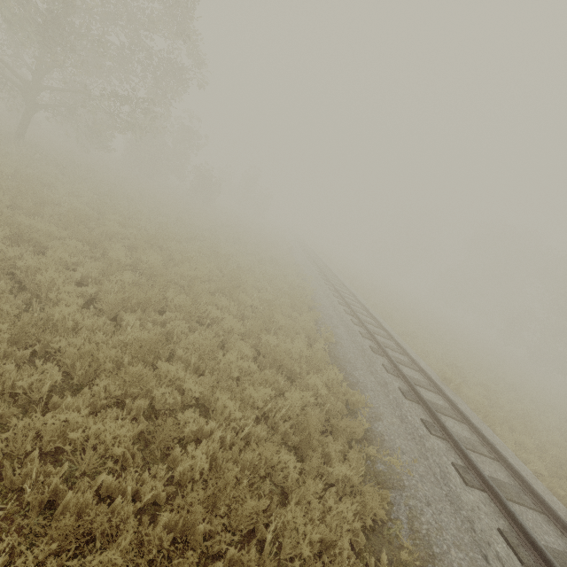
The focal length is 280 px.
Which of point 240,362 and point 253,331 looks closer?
point 240,362

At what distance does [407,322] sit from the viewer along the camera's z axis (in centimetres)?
2100

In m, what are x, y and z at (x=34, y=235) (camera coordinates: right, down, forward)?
(-5.95, -1.16, 6.79)

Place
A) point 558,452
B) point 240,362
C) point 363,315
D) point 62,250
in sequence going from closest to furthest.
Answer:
point 240,362 < point 62,250 < point 558,452 < point 363,315

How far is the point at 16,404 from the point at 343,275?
89.8 feet

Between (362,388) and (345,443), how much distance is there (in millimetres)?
2114

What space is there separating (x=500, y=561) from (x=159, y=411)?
555 cm

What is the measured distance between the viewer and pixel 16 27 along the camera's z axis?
11.3 metres

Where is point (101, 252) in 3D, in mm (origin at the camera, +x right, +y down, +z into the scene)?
(-5278, -912, 8219)

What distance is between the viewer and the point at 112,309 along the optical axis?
19.5ft

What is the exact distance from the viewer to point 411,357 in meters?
11.1

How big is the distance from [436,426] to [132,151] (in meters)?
29.8

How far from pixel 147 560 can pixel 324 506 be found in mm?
2273

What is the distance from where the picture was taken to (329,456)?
16.9ft

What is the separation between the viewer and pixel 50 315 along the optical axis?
5.05 meters

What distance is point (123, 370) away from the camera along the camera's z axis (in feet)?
14.4

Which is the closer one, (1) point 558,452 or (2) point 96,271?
(2) point 96,271

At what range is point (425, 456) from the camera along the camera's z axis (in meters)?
5.84

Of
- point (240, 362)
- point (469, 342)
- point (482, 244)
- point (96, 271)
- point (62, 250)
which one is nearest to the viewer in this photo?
point (240, 362)

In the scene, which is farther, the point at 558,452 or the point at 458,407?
the point at 558,452

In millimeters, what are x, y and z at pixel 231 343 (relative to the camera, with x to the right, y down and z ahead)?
(-1270, 1465, 6945)
